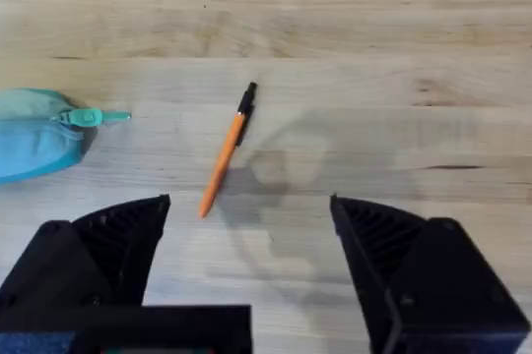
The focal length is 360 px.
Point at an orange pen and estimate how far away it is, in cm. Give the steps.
Location: (234, 137)
Edge pixels: (201, 217), (256, 85)
Size in the image = sqrt((256 - 201)^2 + (217 - 85)^2) = 143 px
Physical size ≈ 14.5 cm
Depth = focal length * physical size / size in the image = 360 * 14.5 / 143 = 36.5 cm
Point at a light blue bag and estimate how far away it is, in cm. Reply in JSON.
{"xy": [2, 138], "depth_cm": 31.3}
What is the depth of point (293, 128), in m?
0.360
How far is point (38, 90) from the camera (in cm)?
35.0
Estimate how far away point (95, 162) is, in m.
0.385
